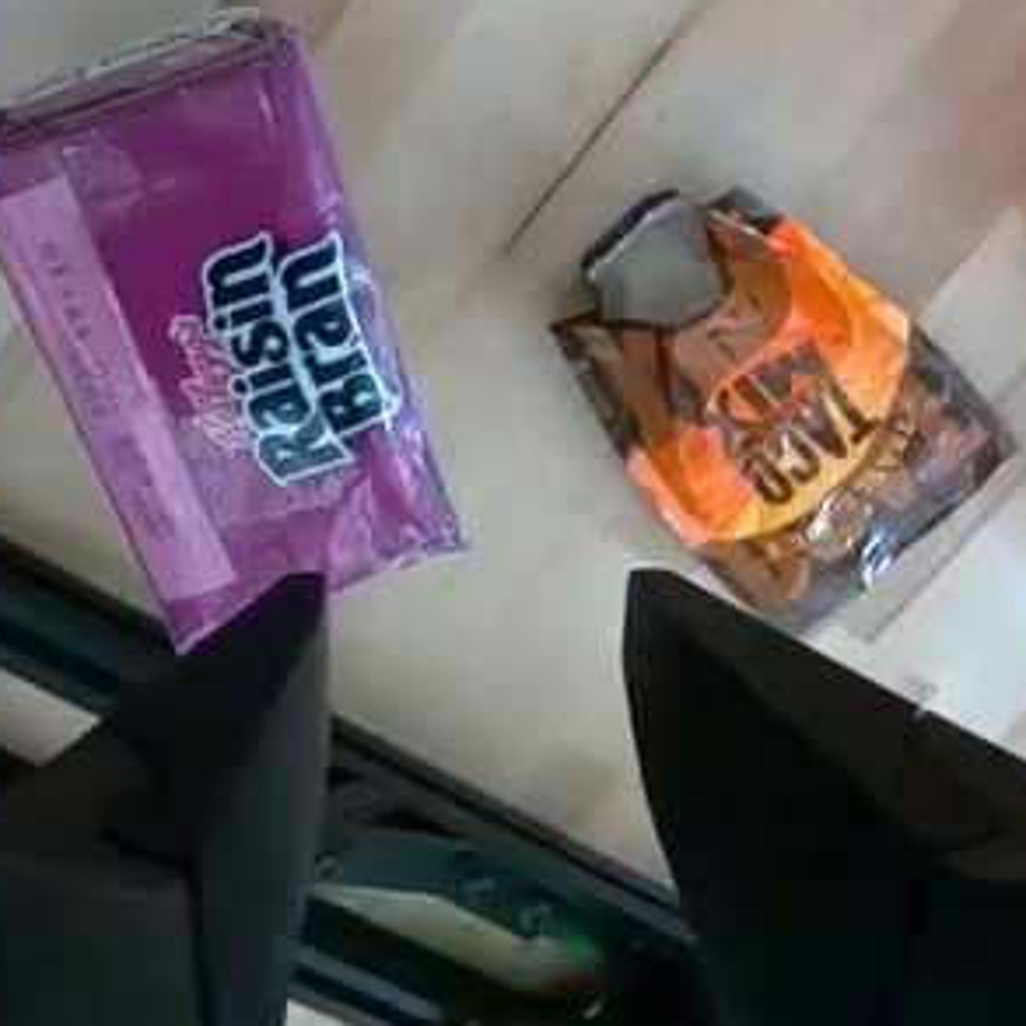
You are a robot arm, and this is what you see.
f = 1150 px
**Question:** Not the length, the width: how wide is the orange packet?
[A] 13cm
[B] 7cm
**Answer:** B

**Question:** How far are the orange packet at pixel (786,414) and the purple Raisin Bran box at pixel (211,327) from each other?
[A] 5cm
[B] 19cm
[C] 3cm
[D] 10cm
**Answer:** B

